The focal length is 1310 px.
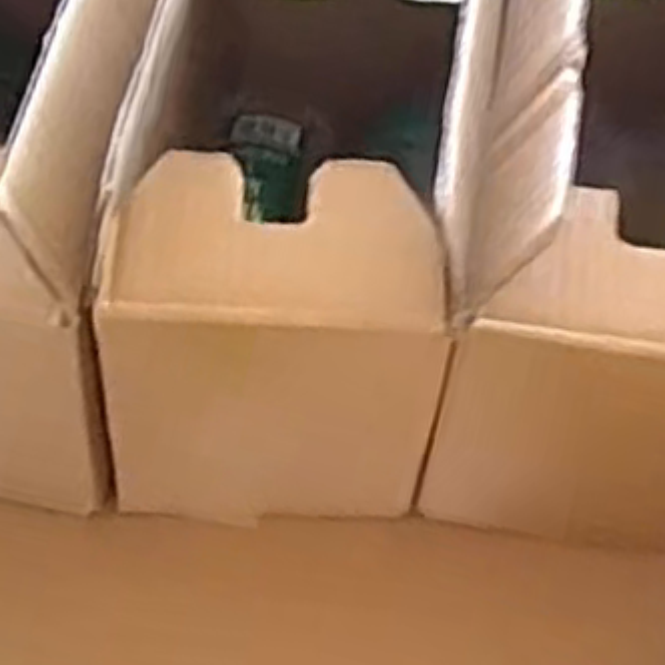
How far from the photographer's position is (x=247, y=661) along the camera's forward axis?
1.874ft

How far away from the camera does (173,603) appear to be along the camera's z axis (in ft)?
1.89

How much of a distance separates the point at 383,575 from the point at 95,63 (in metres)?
0.27

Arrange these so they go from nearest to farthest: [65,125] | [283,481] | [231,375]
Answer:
[65,125] < [231,375] < [283,481]

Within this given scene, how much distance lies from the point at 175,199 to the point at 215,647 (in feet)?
0.69

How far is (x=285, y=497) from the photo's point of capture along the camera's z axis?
1.866 ft

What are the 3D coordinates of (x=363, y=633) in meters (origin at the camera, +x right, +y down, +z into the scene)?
(0.013, 0.131, 0.576)

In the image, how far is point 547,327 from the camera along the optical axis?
0.47 meters

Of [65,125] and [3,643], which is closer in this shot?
[65,125]

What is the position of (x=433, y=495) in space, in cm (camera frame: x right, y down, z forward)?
(4.4, 7.1, 57.7)

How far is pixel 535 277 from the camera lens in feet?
1.54

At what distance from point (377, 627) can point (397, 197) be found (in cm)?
20.6

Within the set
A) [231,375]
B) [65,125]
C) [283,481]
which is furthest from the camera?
[283,481]

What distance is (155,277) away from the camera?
0.46m

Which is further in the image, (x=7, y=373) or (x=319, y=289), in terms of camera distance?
(x=7, y=373)

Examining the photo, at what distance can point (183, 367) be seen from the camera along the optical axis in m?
0.51

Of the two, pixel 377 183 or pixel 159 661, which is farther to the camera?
pixel 159 661

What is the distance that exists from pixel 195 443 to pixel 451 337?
13.6 centimetres

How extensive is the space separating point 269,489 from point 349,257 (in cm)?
13.9

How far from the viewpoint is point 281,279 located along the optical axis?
46.8 cm

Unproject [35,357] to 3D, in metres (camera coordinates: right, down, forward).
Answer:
(-0.126, 0.010, 0.556)

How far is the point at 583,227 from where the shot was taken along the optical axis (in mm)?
478
